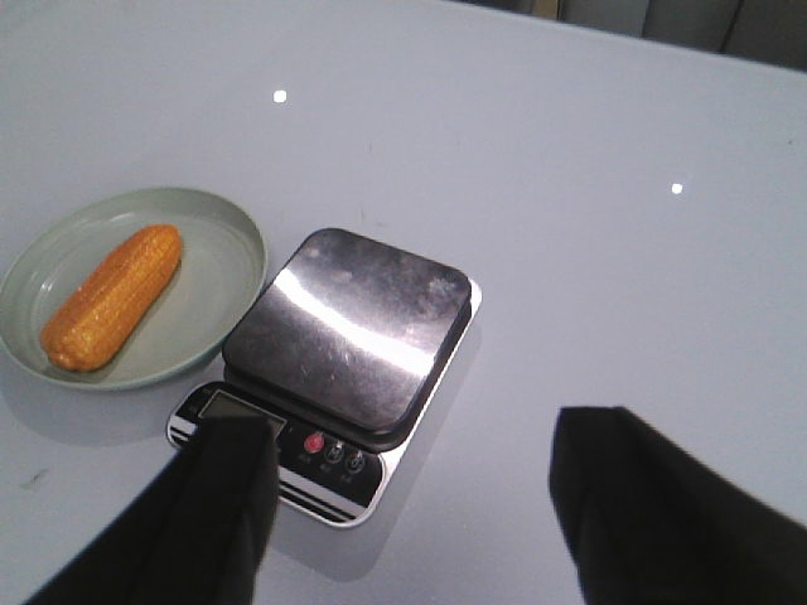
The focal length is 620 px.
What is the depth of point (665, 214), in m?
0.546
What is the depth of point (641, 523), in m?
0.086
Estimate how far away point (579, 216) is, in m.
0.547
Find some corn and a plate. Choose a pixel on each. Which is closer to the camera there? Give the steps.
Corn: at (91, 327), depth ≈ 42.5 cm
Plate: at (217, 284), depth ≈ 49.1 cm
Depths: 42.5 < 49.1
Closer to the camera: corn
